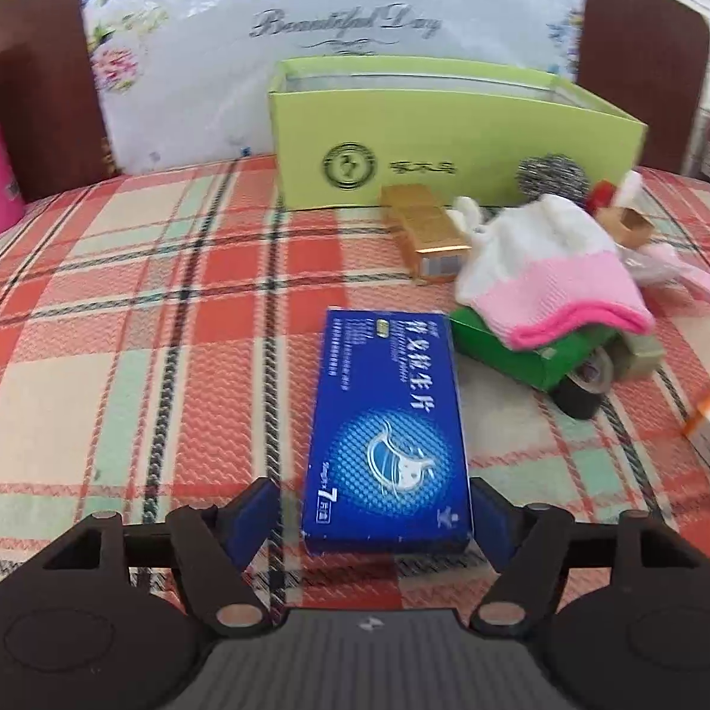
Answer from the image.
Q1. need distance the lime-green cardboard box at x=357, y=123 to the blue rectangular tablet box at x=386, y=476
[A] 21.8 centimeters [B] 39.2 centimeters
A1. [A] 21.8 centimeters

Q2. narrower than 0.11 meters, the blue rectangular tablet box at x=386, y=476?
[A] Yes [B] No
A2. [A] Yes

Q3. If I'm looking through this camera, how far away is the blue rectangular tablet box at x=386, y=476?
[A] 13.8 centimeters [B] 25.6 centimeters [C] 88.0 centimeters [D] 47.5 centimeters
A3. [A] 13.8 centimeters

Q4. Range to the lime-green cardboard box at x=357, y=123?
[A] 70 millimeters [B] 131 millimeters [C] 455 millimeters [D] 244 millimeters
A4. [D] 244 millimeters

